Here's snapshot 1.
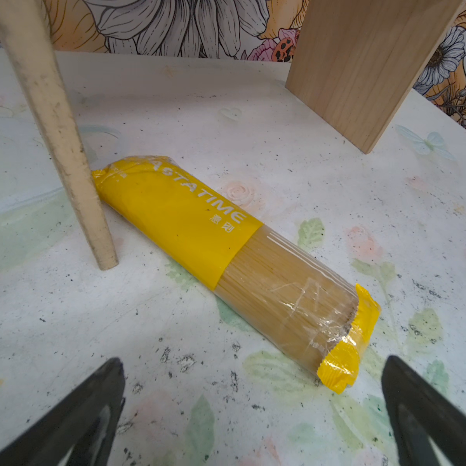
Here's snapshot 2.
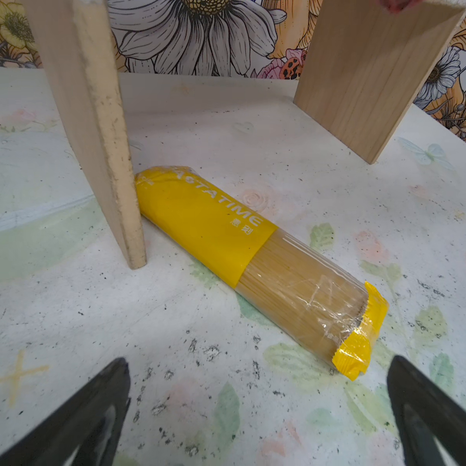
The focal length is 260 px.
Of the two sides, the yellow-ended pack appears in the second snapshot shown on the right.
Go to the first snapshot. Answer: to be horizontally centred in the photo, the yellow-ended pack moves left.
